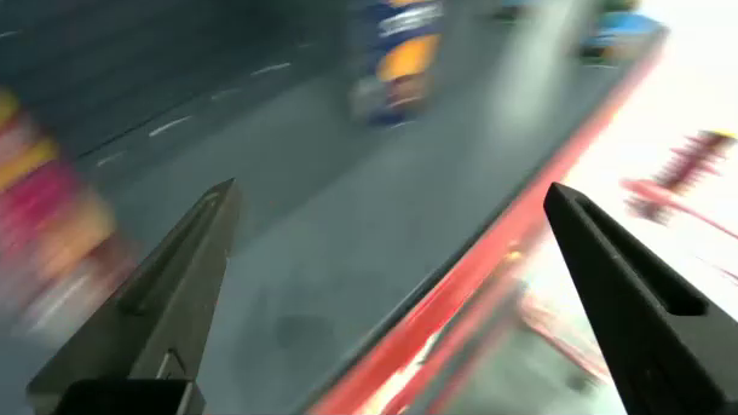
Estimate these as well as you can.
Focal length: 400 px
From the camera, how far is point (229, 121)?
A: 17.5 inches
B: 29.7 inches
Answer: A
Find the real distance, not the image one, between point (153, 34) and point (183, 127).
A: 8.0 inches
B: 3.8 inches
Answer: B
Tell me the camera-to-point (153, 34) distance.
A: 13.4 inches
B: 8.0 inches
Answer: A
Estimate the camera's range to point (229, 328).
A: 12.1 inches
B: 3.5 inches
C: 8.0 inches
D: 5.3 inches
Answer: A
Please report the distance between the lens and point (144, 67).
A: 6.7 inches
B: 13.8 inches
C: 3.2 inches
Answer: B
